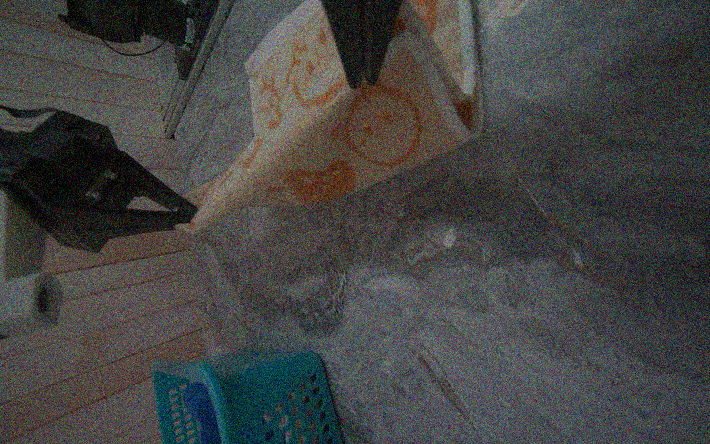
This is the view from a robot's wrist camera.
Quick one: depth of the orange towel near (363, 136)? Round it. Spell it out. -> fourteen centimetres
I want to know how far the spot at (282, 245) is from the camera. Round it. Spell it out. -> thirty centimetres
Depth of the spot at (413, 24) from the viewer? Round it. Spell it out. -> ten centimetres
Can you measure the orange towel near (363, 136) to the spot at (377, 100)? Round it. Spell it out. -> two centimetres
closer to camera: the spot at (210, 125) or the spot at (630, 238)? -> the spot at (630, 238)
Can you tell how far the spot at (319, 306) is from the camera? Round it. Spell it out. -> twenty-six centimetres
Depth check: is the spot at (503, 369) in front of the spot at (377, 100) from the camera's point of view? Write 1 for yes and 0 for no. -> 0
